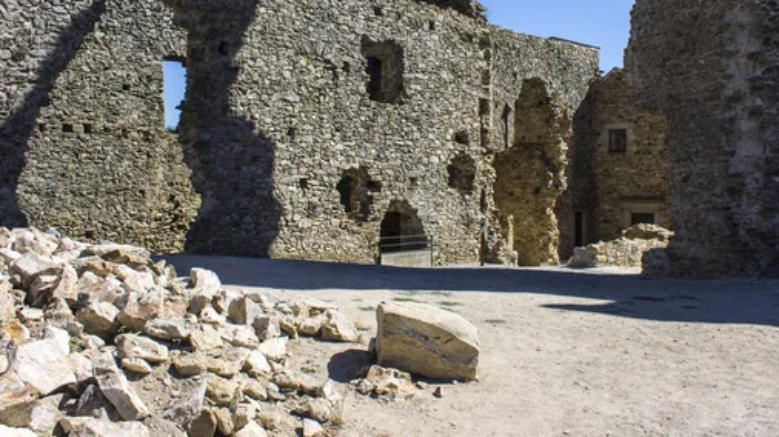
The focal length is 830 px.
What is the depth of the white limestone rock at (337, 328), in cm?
577.7
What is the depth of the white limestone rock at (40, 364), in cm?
397.5
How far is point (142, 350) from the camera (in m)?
4.527
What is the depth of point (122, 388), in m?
3.881
